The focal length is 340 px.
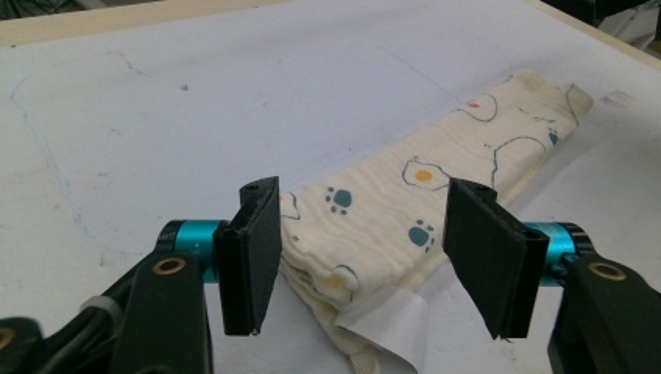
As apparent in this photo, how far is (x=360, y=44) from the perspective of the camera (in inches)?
13.06

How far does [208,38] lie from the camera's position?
0.291 metres

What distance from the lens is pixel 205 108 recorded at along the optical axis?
0.769 feet

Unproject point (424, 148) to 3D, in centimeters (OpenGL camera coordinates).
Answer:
(6.0, 2.5, -21.8)

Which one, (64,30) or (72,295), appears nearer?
(72,295)

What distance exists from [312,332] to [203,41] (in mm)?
253

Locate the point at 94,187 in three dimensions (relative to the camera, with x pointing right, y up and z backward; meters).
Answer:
(-0.127, 0.000, -0.180)

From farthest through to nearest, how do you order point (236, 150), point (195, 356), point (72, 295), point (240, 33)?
point (240, 33), point (236, 150), point (72, 295), point (195, 356)

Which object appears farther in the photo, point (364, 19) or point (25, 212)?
point (364, 19)

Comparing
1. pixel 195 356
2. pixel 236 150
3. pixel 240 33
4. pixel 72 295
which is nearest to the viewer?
pixel 195 356

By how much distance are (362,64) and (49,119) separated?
9.31 inches

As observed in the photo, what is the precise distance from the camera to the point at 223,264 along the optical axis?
73 mm

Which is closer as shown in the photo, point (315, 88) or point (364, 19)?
point (315, 88)

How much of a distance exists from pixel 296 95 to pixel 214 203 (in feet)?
0.378

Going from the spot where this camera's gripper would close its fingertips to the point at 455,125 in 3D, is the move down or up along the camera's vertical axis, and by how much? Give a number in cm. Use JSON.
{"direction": "up", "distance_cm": 5.1}

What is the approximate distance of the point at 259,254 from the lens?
3.11 inches

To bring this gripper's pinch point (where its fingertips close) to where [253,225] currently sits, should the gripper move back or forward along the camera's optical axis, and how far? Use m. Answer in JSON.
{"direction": "back", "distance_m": 0.037}

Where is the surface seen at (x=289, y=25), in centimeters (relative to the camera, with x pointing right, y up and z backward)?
(-4.1, 15.8, -32.9)

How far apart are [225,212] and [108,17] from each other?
0.229m

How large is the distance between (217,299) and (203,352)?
11.0cm

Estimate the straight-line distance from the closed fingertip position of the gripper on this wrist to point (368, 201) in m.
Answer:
0.069

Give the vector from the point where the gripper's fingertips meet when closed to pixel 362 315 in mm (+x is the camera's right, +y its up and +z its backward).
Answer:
(4, -49, -35)

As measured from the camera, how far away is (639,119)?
33.7cm

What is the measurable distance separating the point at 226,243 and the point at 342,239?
0.092 metres

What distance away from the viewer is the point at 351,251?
0.149m

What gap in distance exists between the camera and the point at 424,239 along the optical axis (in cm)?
16.5

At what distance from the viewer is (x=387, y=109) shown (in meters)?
0.272
